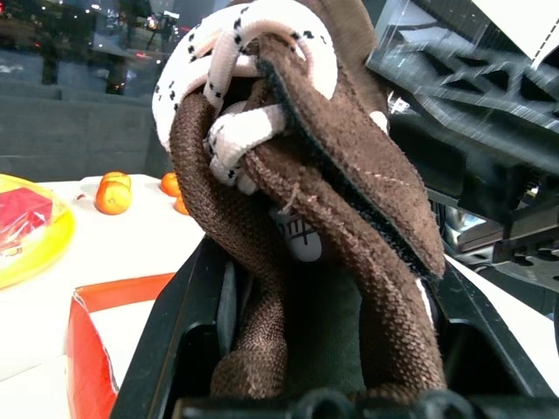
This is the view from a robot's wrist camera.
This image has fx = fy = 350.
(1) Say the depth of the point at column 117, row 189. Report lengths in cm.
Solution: 48.0 cm.
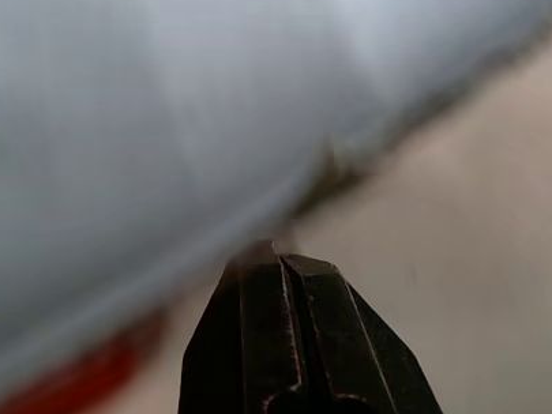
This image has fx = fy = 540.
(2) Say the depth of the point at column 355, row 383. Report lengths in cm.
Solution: 6.5 cm.
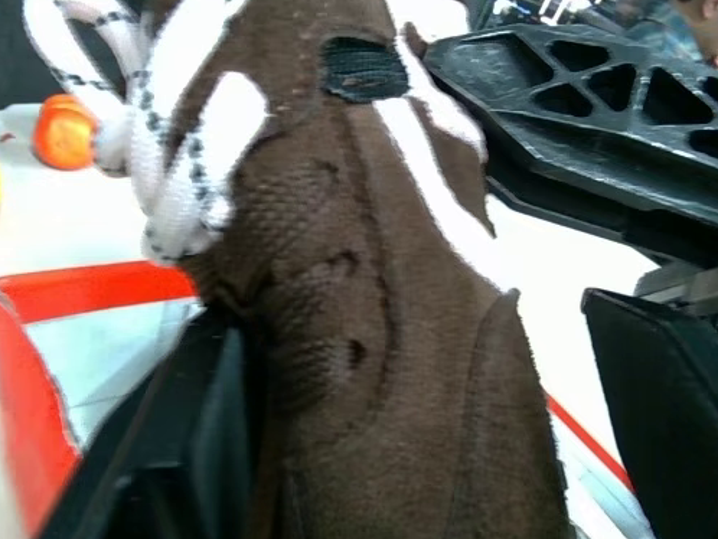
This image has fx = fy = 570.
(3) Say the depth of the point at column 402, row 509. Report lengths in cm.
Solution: 7.4 cm.
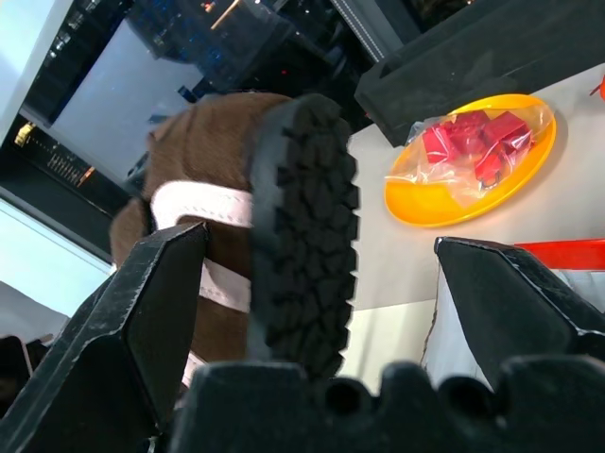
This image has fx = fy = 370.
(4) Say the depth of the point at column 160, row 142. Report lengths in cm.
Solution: 12.7 cm.
